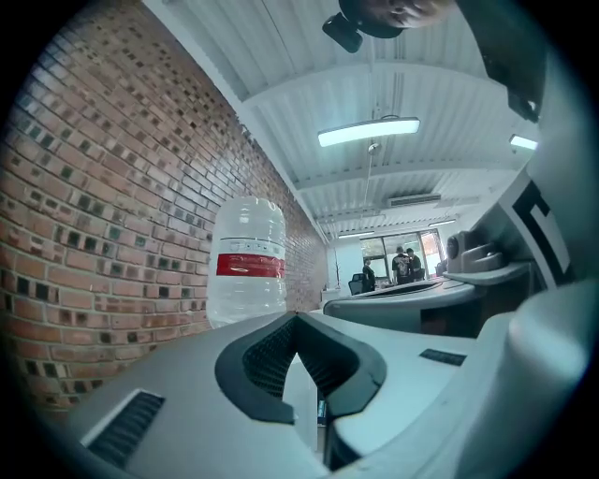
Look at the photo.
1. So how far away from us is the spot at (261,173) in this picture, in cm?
Approx. 135.7 centimetres.
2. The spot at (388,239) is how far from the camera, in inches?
Approx. 179.7 inches.
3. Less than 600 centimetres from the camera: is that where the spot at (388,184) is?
Yes.
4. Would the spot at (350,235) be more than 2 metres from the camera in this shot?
Yes.
